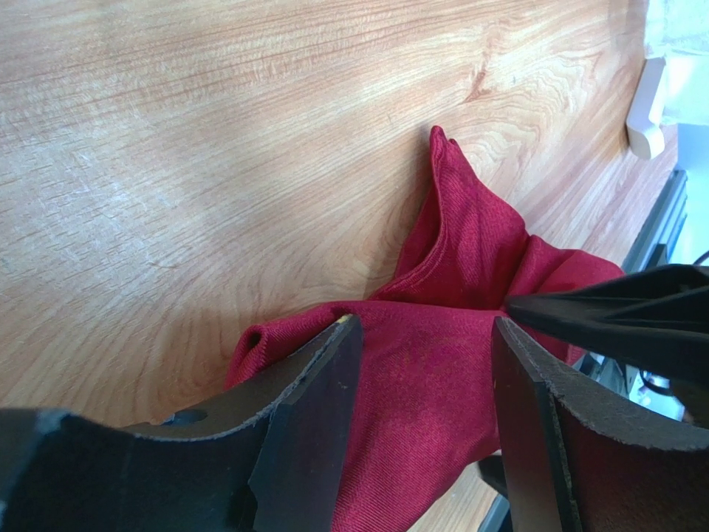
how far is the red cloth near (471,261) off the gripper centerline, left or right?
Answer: Right 20 millimetres
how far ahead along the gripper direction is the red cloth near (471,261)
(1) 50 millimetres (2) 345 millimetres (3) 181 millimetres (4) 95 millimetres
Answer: 1
